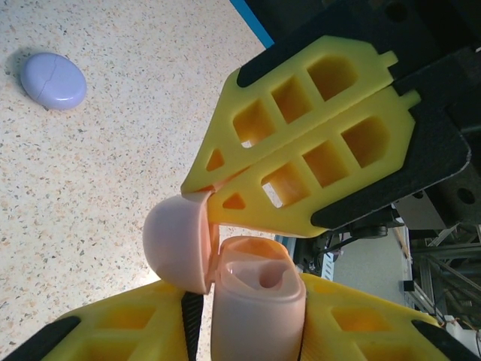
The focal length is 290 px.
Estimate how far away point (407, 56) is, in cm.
7.1
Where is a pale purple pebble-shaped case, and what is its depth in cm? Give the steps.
Pixel: (54, 82)
Opposite edges: (40, 104), (67, 59)
Span in the image = sqrt((67 - 40)**2 + (104 - 59)**2) = 52 px
Actual span ~ 4.7 cm
Depth = focal length * actual span / span in the image = 290 * 4.7 / 52 = 26.2 cm
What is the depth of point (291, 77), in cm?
7.7
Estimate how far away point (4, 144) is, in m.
0.224
